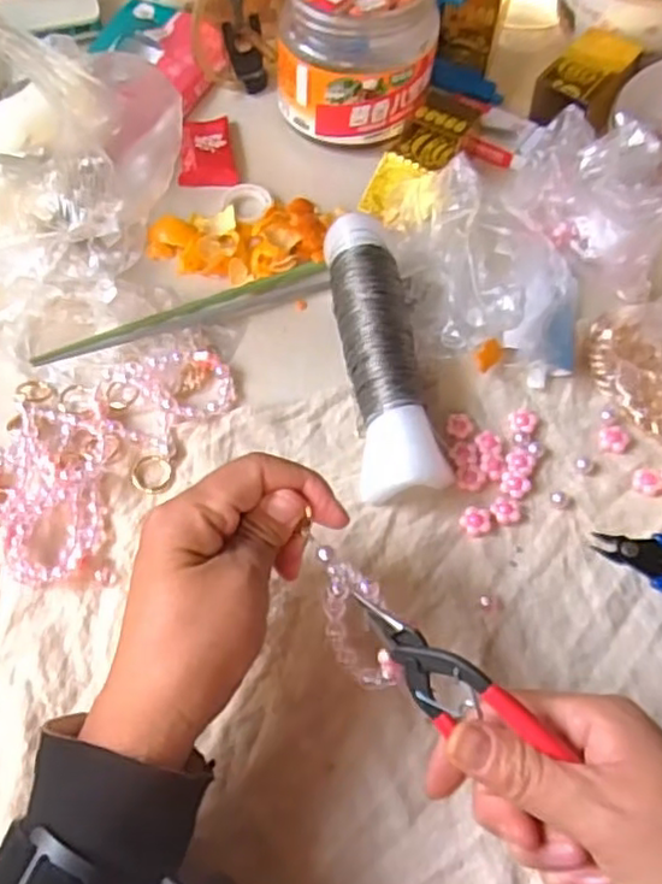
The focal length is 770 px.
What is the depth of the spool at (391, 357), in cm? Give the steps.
Edges: (340, 216), (408, 490)
Actual size ≈ 16.6 cm
Apparent size = √((408 - 340)² + (490 - 216)²) = 282 px
Depth = focal length · actual size / apparent size = 770 · 16.6 / 282 = 45.3 cm
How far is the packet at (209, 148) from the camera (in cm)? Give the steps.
Edges: (220, 116), (220, 187)
Actual size ≈ 5.2 cm
Apparent size = 187 - 116 = 71 px
Depth = focal length · actual size / apparent size = 770 · 5.2 / 71 = 56.4 cm
